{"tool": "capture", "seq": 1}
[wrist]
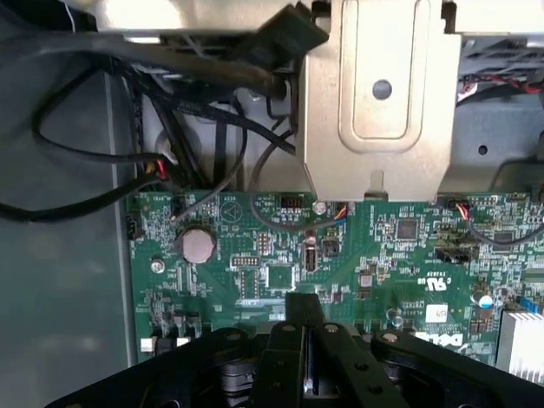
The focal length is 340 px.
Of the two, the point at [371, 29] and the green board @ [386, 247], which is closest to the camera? The point at [371, 29].
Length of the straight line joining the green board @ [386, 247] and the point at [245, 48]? 14.0 cm.
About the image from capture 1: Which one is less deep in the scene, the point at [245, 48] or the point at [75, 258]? The point at [245, 48].
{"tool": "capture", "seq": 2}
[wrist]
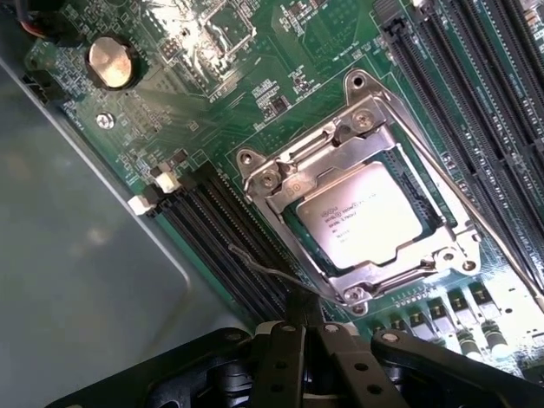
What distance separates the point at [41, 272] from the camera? 12.2 cm.
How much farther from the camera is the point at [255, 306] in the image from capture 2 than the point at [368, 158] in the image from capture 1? 7.6 cm.
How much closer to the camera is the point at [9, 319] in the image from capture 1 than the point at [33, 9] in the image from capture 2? 3.1 cm.
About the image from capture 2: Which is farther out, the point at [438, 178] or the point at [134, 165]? The point at [134, 165].
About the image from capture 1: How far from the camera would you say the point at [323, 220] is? 19.6 cm.
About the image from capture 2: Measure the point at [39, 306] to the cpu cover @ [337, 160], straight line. 12.0 cm.
